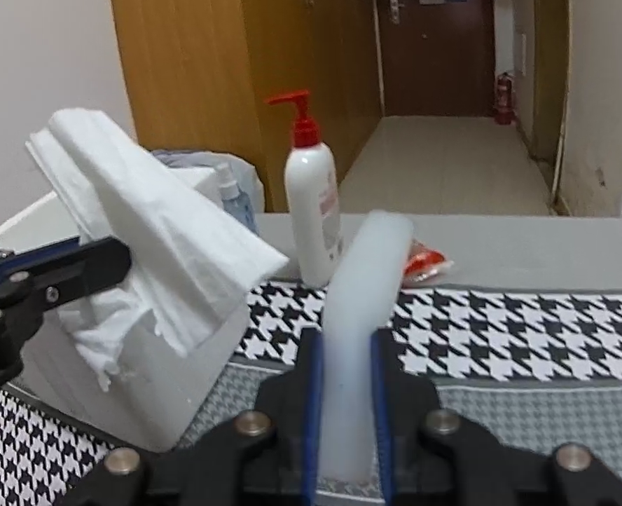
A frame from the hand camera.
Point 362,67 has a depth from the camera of 3.0 m.
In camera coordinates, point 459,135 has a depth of 3.1 m.
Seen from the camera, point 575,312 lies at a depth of 0.4 m.
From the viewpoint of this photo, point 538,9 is 2.0 m away.
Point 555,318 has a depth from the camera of 0.4 m.
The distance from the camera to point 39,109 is 1.2 m.
